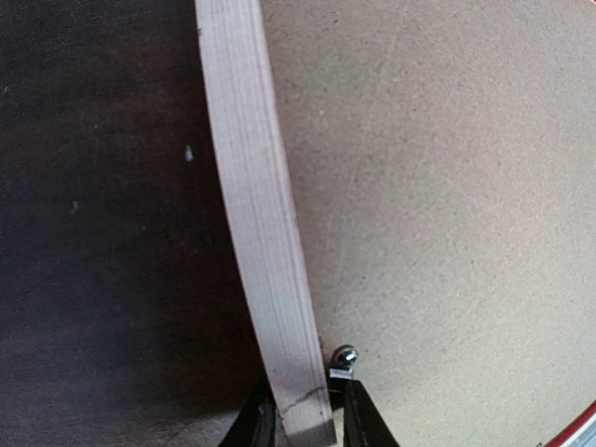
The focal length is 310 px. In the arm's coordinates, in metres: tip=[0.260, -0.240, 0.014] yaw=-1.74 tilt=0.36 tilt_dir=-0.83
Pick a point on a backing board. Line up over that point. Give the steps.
Backing board: at (447, 186)
Spot straight below the gripper: (309, 395)
Gap right in the image ≈ 0.041 m
Gap up in the image ≈ 0.067 m
Image right, in the arm's axes = (cos(yaw), sin(yaw)) = (cos(-1.74), sin(-1.74)) = (-0.168, -0.986)
Image up, in the arm's axes = (-sin(yaw), cos(yaw)) = (0.986, -0.168)
Move = gap right × image right + gap up × image up = 0.041 × (-0.168, -0.986) + 0.067 × (0.986, -0.168) = (0.059, -0.052) m
Goal = tip + move = (0.260, -0.240) + (0.059, -0.052) = (0.319, -0.292) m
Distance to move = √(0.059² + (-0.052)²) = 0.079 m
Lined up before the move (within 0.02 m)? 0.079 ≥ 0.02, so no
